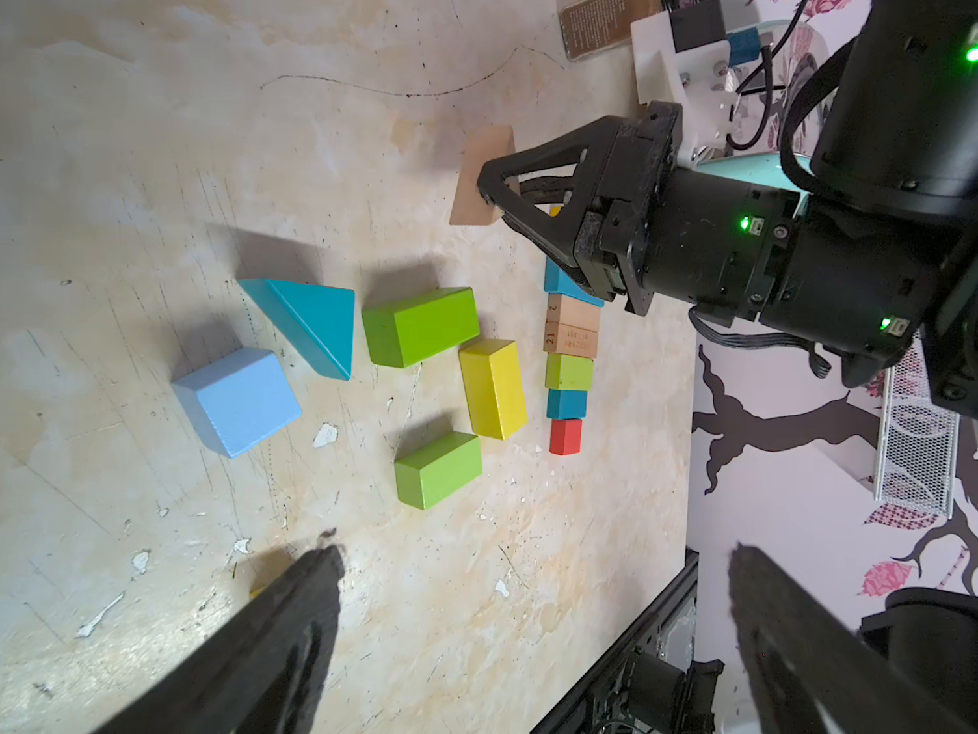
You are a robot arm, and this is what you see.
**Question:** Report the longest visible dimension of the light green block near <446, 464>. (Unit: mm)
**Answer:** 55

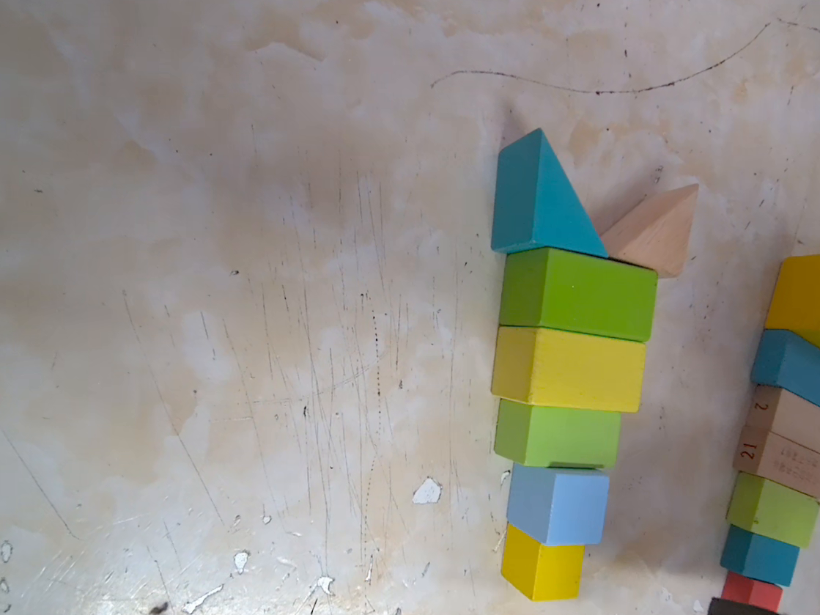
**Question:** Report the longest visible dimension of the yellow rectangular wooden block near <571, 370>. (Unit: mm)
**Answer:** 66

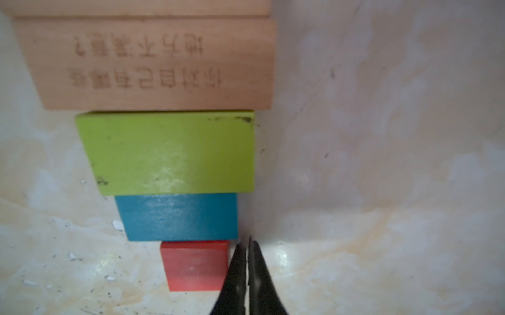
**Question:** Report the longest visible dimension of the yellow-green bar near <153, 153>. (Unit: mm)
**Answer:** 59

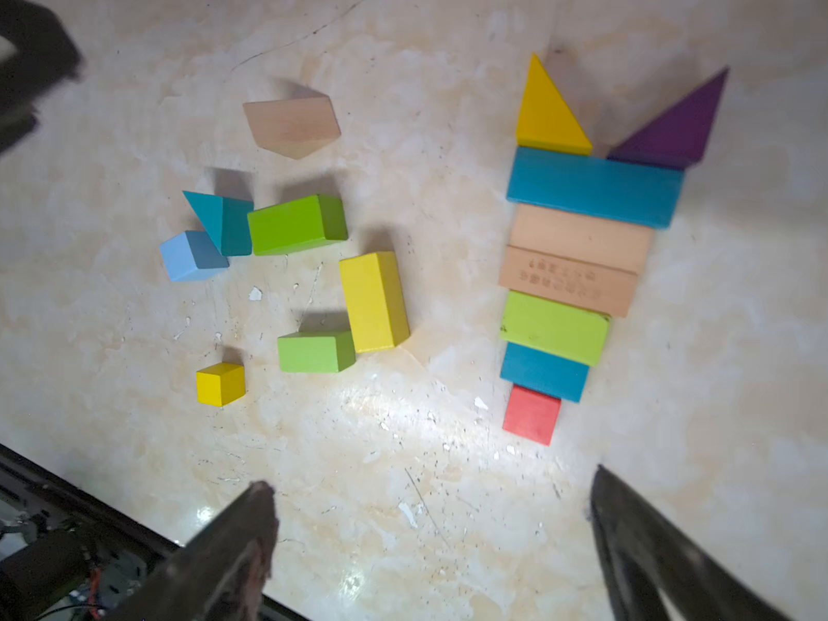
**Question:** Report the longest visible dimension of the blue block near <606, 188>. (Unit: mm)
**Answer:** 89

